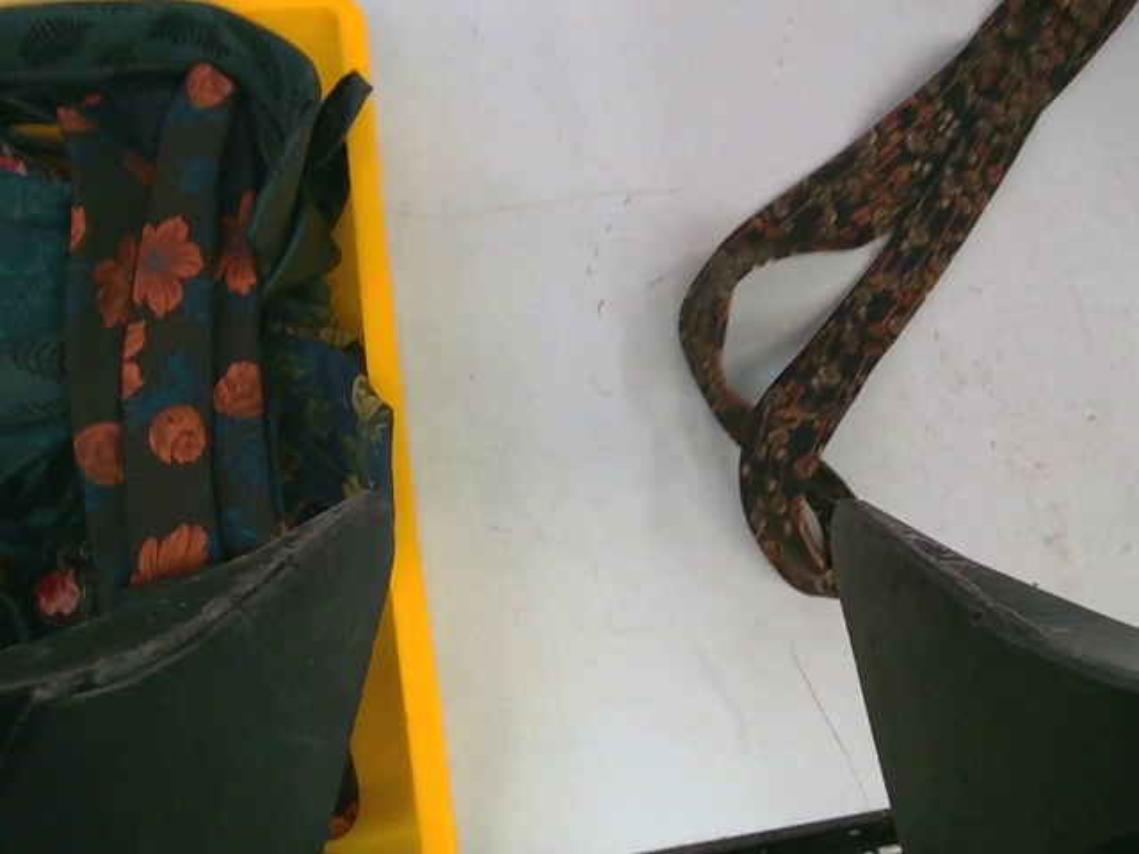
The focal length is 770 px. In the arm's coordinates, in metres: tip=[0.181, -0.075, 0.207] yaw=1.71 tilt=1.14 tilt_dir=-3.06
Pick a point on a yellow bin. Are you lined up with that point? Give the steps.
Yellow bin: pixel (415, 781)
Going straight down, the gripper lands at: (558, 580)
Gap right in the picture: about -0.051 m
Gap up in the picture: about -0.072 m
Picture right, in the arm's axes = (cos(yaw), sin(yaw)) = (cos(1.71), sin(1.71)) = (-0.139, 0.990)
Picture up, in the arm's axes = (-sin(yaw), cos(yaw)) = (-0.990, -0.139)
Move = gap right * picture right + gap up * picture up = -0.051 * (-0.139, 0.990) + (-0.072) * (-0.990, -0.139) = (0.078, -0.040) m
New position = tip + move = (0.181, -0.075) + (0.078, -0.040) = (0.259, -0.115) m
Distance to move = sqrt(0.078^2 + (-0.040)^2) = 0.088 m
Lined up (within 0.02 m)? 0.088 >= 0.02, so no
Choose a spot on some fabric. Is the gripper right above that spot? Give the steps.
Fabric: pixel (903, 187)
Going straight down, the gripper lands at: (558, 580)
Gap right in the picture: about 0.181 m
Gap up in the picture: about 0.207 m
Picture right, in the arm's axes = (cos(yaw), sin(yaw)) = (cos(1.71), sin(1.71)) = (-0.139, 0.990)
Picture up, in the arm's axes = (-sin(yaw), cos(yaw)) = (-0.990, -0.139)
Move = gap right * picture right + gap up * picture up = 0.181 * (-0.139, 0.990) + 0.207 * (-0.990, -0.139) = (-0.230, 0.150) m
New position = tip + move = (0.181, -0.075) + (-0.230, 0.150) = (-0.049, 0.075) m
Distance to move = sqrt((-0.230)^2 + 0.150^2) = 0.275 m
Lined up (within 0.02 m)? 0.275 >= 0.02, so no
